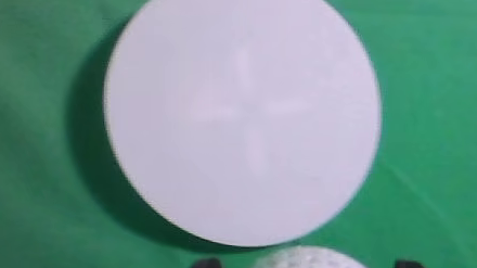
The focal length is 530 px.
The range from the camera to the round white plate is 24.2 centimeters.
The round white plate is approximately 12.5 centimeters in width.
